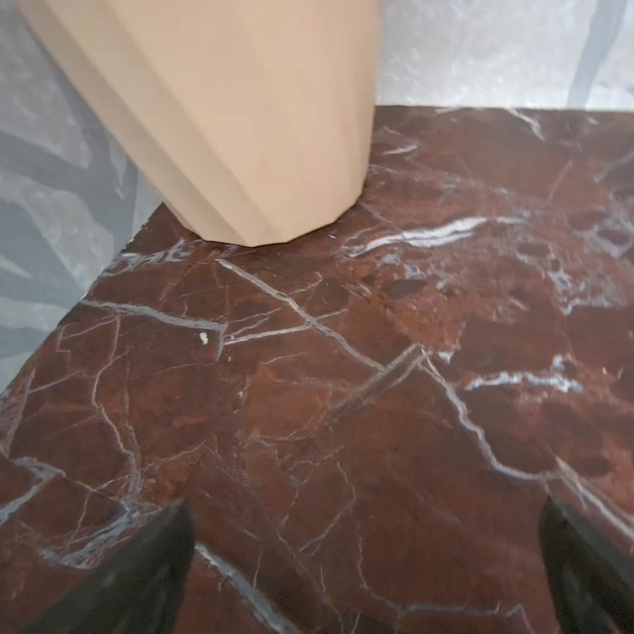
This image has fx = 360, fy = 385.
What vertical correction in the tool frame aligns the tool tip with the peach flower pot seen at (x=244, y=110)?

3.7 inches up

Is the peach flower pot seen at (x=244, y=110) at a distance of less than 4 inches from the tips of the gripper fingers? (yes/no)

No

